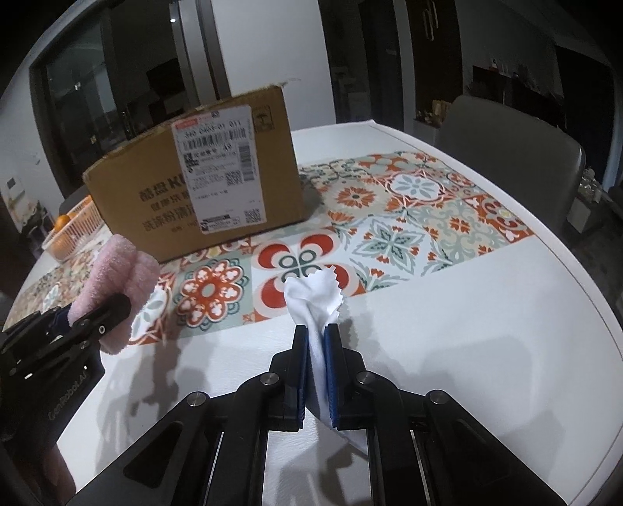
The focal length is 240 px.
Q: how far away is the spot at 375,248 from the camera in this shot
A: about 22.2cm
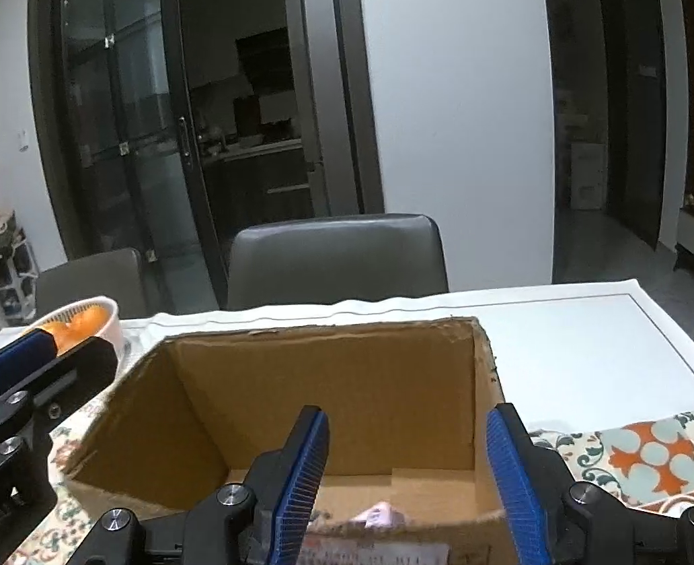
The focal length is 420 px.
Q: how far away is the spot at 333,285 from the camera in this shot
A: about 65.3cm
